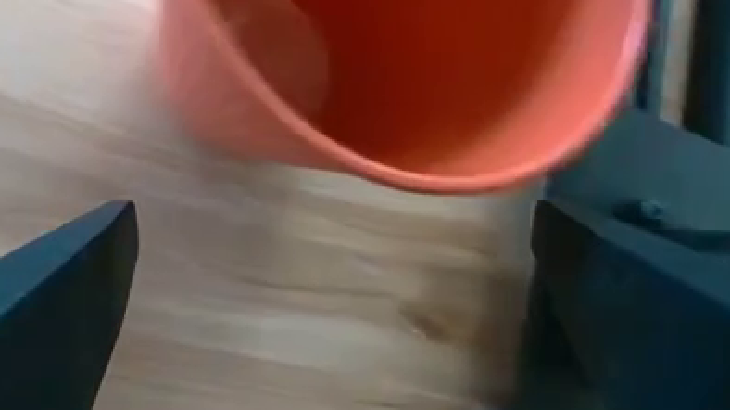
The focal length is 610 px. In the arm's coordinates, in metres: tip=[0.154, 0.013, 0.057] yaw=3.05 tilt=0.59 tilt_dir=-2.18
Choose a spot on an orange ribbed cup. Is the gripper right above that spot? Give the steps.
Orange ribbed cup: pixel (349, 88)
Spot straight below the gripper: (243, 217)
Gap right in the picture ~ 0.026 m
Gap up in the picture ~ 0.038 m
Picture right, in the arm's axes = (cos(yaw), sin(yaw)) = (cos(3.05), sin(3.05)) = (-0.996, 0.091)
Picture up, in the arm's axes = (-sin(yaw), cos(yaw)) = (-0.091, -0.996)
Move = gap right * picture right + gap up * picture up = 0.026 * (-0.996, 0.091) + 0.038 * (-0.091, -0.996) = (-0.029, -0.035) m
New position = tip + move = (0.154, 0.013) + (-0.029, -0.035) = (0.125, -0.022) m
Length of the move = sqrt((-0.029)**2 + (-0.035)**2) = 0.045 m
Lined up (within 0.02 m)? 0.045 >= 0.02, so no
